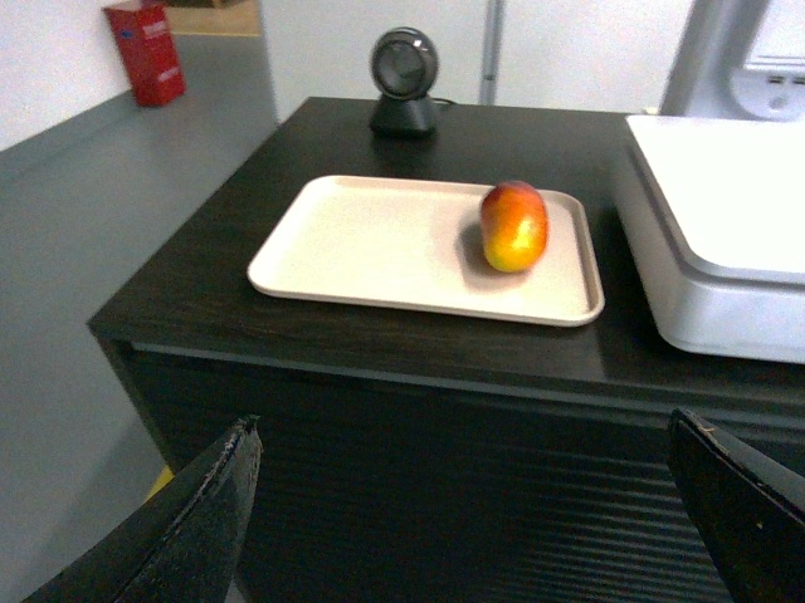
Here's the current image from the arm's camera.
Find the depth of the flat beige tray at (379, 245).
Answer: About 49.4 cm
Nearer to camera: the round black barcode scanner at (403, 78), or the dark red mango at (515, 225)?
Answer: The dark red mango
Determine whether the dark red mango at (515, 225) is narrower than 2.4 cm. Yes or no?
Answer: No
Jaw opening for the round black barcode scanner at (403, 78)?
Answer: About 8.3 cm
